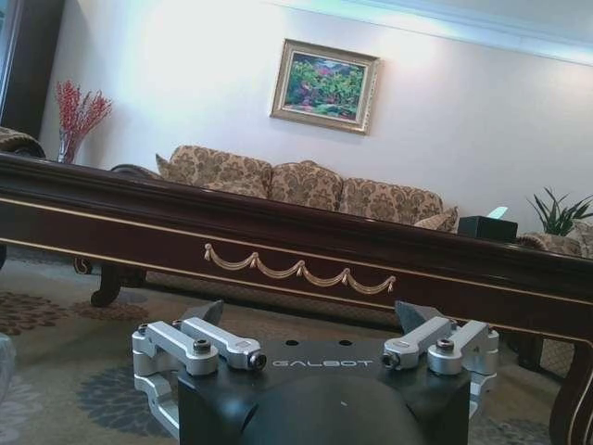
pixel 219,109 vs the table seen at 278,245 farther	Pixel 219,109
Euclidean distance the table seen at 278,245 to pixel 107,164	246 cm
nearer of pixel 328,197 and pixel 22,295	Pixel 22,295
pixel 447,185 depth estimate	294 cm
pixel 107,164 compared to pixel 550,375, nearer	Pixel 550,375
